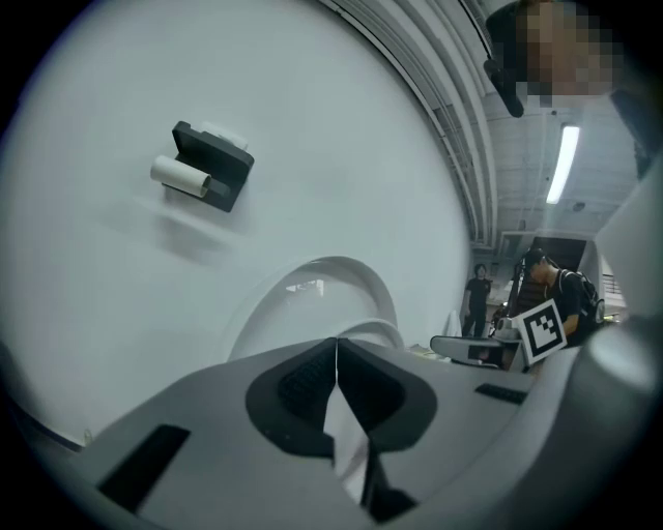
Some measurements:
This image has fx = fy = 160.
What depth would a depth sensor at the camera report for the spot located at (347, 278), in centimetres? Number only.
26.9

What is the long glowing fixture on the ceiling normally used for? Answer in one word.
Lighting

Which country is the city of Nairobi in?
Kenya

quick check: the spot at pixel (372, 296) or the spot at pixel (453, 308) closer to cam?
spot at pixel (372, 296)

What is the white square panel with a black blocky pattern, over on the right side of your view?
It is a printed visual marker, like the ones cameras use for tracking.

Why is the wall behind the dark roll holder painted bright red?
It isn't red; the wall is white.

